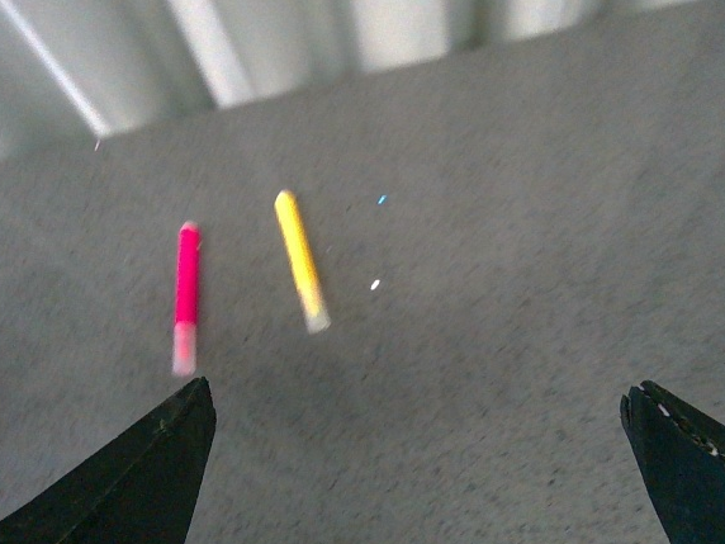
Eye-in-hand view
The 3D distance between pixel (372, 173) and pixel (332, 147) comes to 2 inches.
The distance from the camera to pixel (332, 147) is 18 inches.
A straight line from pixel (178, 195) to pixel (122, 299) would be 4 inches long.
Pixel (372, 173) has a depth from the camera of 17 inches.
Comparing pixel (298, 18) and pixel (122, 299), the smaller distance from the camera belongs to pixel (122, 299).
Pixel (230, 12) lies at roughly 18 inches from the camera.
